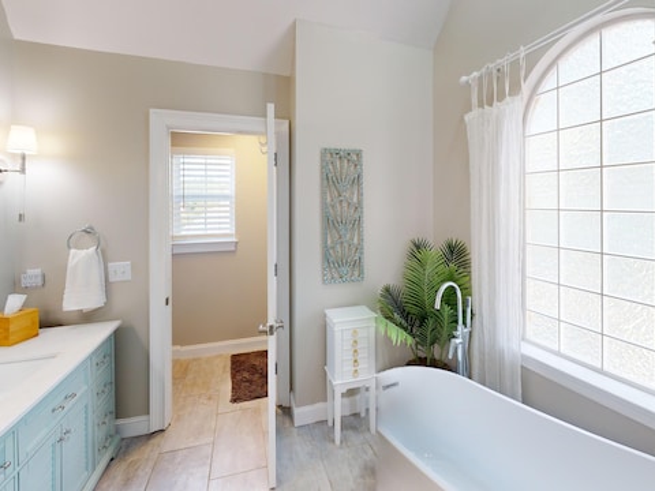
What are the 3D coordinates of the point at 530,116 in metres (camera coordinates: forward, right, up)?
(1.91, 1.20, 0.76)

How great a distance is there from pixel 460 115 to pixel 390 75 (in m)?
0.63

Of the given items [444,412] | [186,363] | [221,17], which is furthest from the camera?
[186,363]

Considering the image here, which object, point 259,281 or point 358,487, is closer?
point 358,487

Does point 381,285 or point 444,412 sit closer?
point 444,412

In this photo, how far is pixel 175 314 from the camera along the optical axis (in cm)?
353

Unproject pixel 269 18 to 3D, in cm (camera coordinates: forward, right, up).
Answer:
(227, -39, 154)

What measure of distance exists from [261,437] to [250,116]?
228cm

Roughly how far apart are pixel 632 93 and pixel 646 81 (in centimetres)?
6

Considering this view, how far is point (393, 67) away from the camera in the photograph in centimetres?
253

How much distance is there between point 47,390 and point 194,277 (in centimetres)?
226

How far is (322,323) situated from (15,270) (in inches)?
76.9

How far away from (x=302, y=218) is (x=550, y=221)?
1540 mm

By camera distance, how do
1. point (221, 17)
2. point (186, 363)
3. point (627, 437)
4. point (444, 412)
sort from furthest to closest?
point (186, 363)
point (221, 17)
point (444, 412)
point (627, 437)

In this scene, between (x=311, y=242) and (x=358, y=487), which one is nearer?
(x=358, y=487)

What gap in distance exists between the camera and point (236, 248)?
367 centimetres

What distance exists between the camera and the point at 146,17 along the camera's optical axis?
2140 millimetres

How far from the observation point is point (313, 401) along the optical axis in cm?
246

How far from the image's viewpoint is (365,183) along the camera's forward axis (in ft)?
8.20

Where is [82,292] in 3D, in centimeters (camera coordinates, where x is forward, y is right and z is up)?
(209, -149, -29)

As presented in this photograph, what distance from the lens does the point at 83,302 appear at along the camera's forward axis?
6.85 ft

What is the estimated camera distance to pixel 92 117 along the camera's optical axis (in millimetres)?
2202

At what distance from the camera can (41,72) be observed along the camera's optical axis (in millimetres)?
2123
